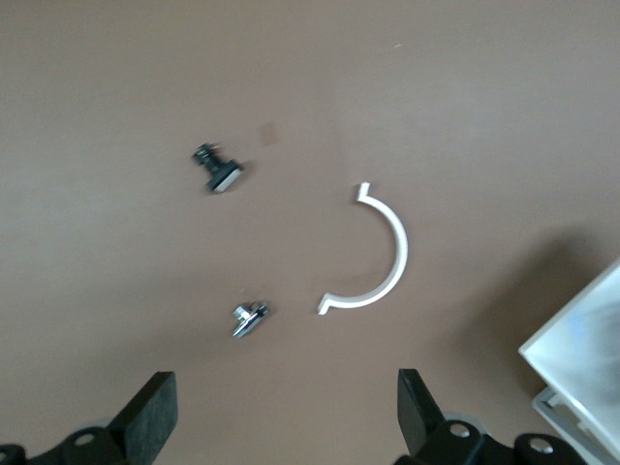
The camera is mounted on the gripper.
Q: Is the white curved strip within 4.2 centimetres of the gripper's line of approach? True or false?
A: false
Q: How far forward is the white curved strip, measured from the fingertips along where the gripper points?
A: 37.3 centimetres
